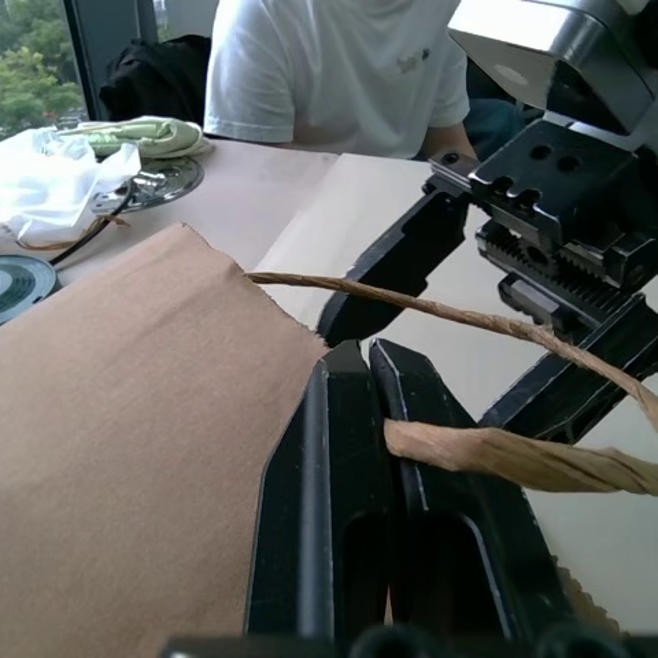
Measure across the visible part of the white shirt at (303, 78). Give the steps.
Physical size ≈ 40.1 cm
Edge pixels: (209, 78), (464, 78)
Size in the image = 464 − 209 = 255 px
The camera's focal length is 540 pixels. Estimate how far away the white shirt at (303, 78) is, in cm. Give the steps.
Distance from the camera = focal length × physical size ÷ size in the image = 540 × 40.1 ÷ 255 = 84.9 cm
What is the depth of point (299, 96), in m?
0.829
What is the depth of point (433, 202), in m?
0.187
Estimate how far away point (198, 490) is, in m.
0.102
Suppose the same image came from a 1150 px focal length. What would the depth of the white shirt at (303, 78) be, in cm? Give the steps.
Distance from the camera = focal length × physical size ÷ size in the image = 1150 × 40.1 ÷ 255 = 180.8 cm
